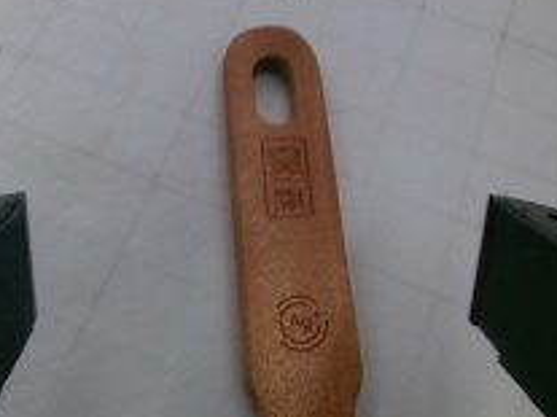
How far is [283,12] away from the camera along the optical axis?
0.166m

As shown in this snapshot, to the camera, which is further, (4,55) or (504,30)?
(504,30)

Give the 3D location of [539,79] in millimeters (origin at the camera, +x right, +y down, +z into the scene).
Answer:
(70, -35, 169)

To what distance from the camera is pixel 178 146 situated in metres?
0.147

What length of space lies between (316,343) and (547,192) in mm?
75

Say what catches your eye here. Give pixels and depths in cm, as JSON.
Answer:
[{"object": "spatula", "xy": [294, 281], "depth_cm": 12.9}]

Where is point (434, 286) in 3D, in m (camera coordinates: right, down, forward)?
(0.036, 0.018, 0.144)

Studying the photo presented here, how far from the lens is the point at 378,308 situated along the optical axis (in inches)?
5.51

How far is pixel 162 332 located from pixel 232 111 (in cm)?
5.5

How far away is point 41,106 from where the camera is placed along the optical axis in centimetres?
14.5

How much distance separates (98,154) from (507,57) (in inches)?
4.53

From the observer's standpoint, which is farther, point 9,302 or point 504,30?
point 504,30

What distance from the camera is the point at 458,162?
15.7 centimetres

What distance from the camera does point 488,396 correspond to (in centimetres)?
13.7

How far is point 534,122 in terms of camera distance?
0.164 m

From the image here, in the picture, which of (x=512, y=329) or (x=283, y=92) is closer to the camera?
(x=512, y=329)

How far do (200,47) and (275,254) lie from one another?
0.210 ft

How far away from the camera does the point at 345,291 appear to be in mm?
131
